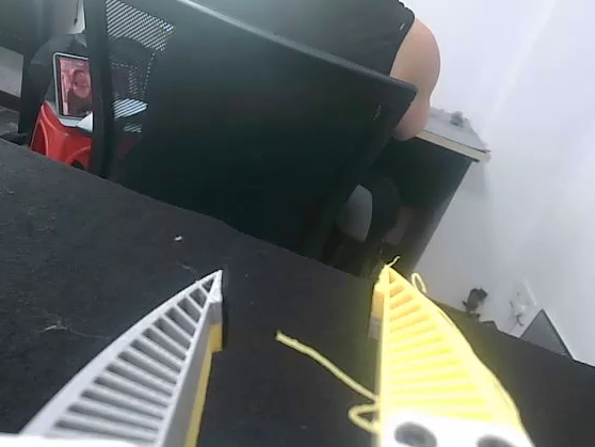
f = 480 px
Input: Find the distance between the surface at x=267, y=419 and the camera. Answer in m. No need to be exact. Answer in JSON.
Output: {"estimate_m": 0.3}
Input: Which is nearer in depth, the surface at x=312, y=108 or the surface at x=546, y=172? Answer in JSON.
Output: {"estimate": "surface at x=312, y=108"}
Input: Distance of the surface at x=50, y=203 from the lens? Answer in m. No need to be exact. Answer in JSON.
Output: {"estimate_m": 0.4}
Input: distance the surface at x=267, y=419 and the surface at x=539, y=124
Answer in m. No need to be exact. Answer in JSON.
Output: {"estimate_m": 1.4}
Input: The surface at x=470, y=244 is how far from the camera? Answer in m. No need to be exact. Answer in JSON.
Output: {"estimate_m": 1.6}
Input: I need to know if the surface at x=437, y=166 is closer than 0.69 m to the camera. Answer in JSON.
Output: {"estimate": false}
